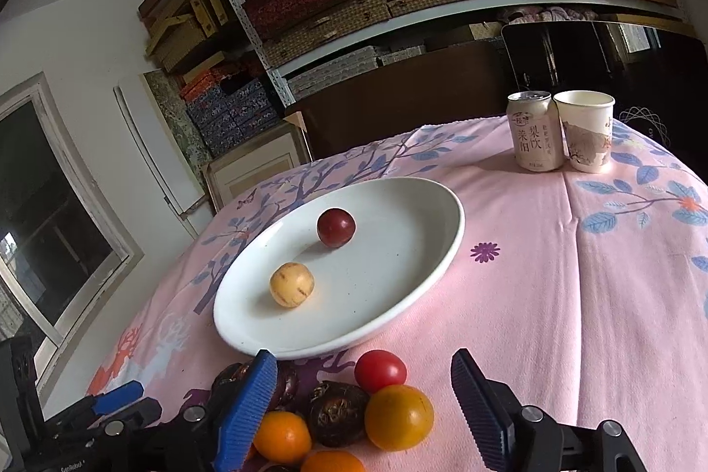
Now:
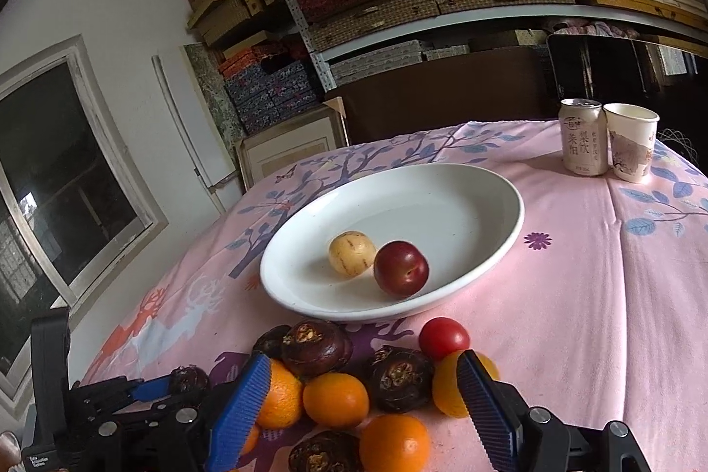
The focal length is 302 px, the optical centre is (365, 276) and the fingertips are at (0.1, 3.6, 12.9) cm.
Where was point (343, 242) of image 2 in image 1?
[277, 276]
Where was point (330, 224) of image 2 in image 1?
[279, 253]
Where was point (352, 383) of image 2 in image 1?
[292, 421]
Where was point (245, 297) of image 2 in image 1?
[208, 333]
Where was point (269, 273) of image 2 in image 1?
[220, 311]
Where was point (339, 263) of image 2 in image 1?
[278, 297]
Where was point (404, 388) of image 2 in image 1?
[339, 424]
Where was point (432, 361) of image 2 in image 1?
[367, 395]
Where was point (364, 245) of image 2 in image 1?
[302, 275]
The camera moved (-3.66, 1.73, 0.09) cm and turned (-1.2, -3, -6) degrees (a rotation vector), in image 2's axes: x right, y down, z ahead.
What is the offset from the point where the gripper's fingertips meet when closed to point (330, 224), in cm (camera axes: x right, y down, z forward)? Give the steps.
Match in image 1: (279, 253)
Lens distortion: small
Corrected for the turn = (279, 253) rotated by (1.2, 3, 6) degrees = (299, 239)
Parallax in x = 299 − 330 = -31 px
Pixels from centre = 299 − 365 = -66 px
Depth = (focal length × move right − pixels from centre × move ahead) / parallax = (302 × (-3.66) − (-66) × 0.09) / (-31) = (-1105.32 − (-5.94)) / (-31) = -1099.38 / (-31) = 35.5 cm
Right of the camera = (x − centre x) × depth / focal length = (330 − 365) × 35.5 / 302 = -4.1 cm
Down from the camera = (y − centre y) × depth / focal length = (224 − 276) × 35.5 / 302 = -6.1 cm
Offset = (right, down, depth) − fingertips = (-4.1, -6.1, 35.5) − (0.1, 3.6, 12.9) = (-4.2, -9.7, 22.6) cm
Is that point where the fingertips would close? no
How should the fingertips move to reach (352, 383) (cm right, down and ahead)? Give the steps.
Match in image 1: (292, 421)
Lens distortion: too large to triangulate
Depth ≈ 16.2 cm
Right of the camera ≈ -0.7 cm
Down from the camera ≈ 6.0 cm
Offset = (right, down, depth) − fingertips = (-0.7, 6.0, 16.2) − (0.1, 3.6, 12.9) = (-0.8, 2.4, 3.3) cm
Is that point where the fingertips would close? no
